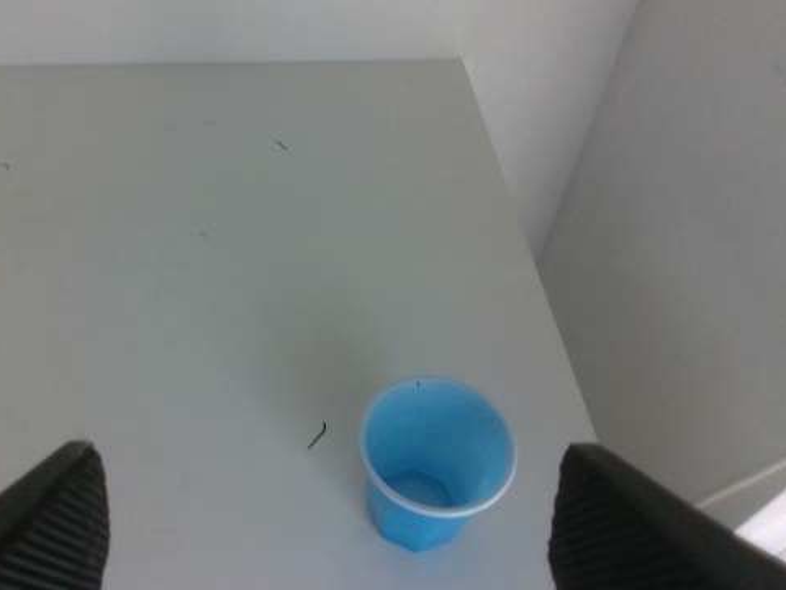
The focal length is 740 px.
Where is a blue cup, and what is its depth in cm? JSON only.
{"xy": [438, 451], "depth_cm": 38.3}
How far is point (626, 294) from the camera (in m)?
0.688
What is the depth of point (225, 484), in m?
0.401
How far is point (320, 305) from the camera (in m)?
0.480
